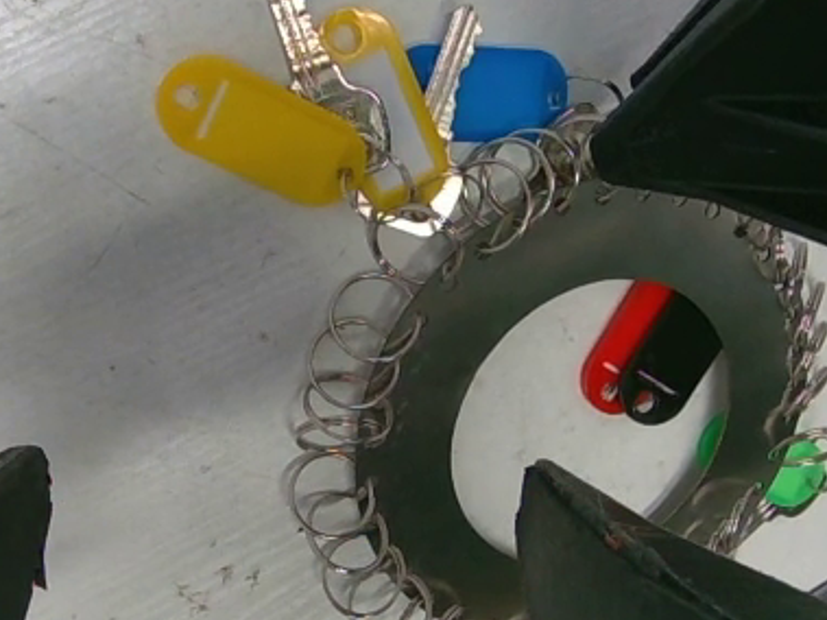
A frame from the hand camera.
If a finger tracing straight across the picture must touch the yellow-tagged key at 228,114 before the blue plastic tag at 513,90, does it start from the right or left?
=> left
With a horizontal ruler's zero at the left edge of the photo, which has the larger reading, the black-tagged key at 677,352 or the blue plastic tag at 513,90?
=> the black-tagged key
If something were placed exactly halfway between the black-tagged key at 677,352 and the yellow-tagged key at 228,114, would it appear to the left of the black-tagged key at 677,352?
=> yes
